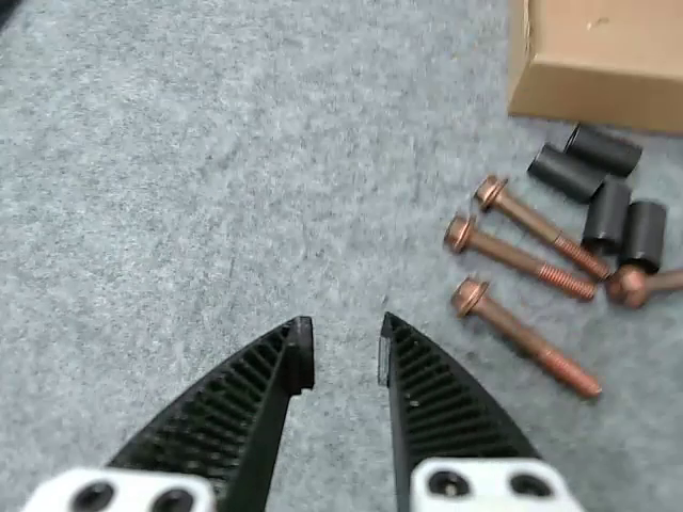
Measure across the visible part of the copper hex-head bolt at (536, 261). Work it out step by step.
Physical span ≈ 7.1 cm
Edge pixels: (448, 228), (594, 284)
Span in pixels = √((594 − 448)² + (284 − 228)²) = 156 px
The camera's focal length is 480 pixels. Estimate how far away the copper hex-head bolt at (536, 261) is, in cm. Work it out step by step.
Distance from the camera = focal length × physical span / span in pixels = 480 × 7.1 / 156 = 21.8 cm
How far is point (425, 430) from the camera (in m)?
0.091
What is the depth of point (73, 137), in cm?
28.5
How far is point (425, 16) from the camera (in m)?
0.304
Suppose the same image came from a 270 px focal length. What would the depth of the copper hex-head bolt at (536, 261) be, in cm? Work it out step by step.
Distance from the camera = focal length × physical span / span in pixels = 270 × 7.1 / 156 = 12.3 cm
